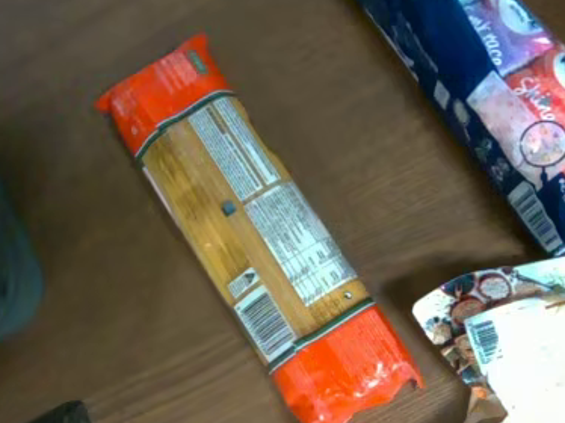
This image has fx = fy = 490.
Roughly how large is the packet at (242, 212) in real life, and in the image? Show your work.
True span ≈ 28.2 cm
Edges: (151, 63), (362, 409)
Span in the image = √((362 − 151)² + (409 − 63)²) = 405 px
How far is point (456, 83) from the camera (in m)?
0.312
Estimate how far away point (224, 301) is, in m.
0.354
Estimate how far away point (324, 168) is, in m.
0.363
